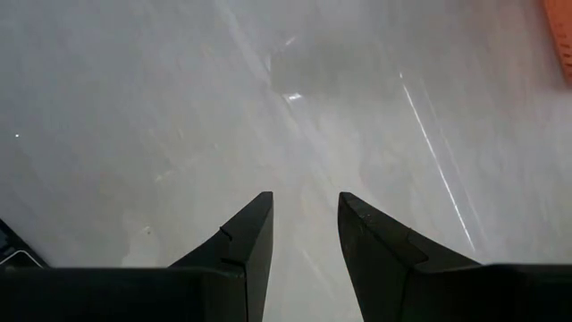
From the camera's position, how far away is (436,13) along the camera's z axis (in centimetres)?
19.7

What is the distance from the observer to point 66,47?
0.245 metres

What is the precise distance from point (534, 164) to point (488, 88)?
0.244 feet

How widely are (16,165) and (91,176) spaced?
8.6 centimetres

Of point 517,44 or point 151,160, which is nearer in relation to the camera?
point 517,44

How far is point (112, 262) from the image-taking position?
1.091 feet

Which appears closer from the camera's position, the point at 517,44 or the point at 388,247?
the point at 388,247

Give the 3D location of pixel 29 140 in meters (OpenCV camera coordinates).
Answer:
(-0.253, -0.019, 0.286)

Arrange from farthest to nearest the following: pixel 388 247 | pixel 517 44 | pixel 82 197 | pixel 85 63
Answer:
1. pixel 82 197
2. pixel 85 63
3. pixel 517 44
4. pixel 388 247

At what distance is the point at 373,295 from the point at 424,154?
185 millimetres

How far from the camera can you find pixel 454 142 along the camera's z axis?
0.227m

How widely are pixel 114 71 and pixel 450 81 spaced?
0.269 m

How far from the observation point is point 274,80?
0.755ft

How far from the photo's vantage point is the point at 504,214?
244 mm

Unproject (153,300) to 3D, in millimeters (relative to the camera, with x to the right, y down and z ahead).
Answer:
(-16, 17, 35)

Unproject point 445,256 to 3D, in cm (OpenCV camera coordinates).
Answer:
(3.5, 2.1, 6.3)

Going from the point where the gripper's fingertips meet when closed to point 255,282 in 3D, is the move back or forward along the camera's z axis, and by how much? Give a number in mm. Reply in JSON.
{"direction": "back", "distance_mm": 41}

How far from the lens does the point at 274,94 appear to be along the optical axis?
0.768 ft

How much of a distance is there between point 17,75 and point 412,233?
0.346 metres

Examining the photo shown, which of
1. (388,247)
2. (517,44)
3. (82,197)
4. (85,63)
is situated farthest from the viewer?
(82,197)

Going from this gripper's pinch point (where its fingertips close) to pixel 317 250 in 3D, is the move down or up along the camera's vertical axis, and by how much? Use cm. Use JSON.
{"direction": "down", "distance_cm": 6.9}

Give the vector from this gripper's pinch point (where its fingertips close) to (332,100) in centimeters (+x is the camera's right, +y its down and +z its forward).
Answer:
(2.7, -6.5, 12.0)

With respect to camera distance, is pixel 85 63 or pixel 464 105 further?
pixel 85 63

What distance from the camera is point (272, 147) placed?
251 mm

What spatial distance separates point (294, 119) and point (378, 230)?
17.2 centimetres

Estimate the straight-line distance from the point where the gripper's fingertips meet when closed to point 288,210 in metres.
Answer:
0.166

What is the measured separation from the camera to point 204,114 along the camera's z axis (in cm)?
24.9
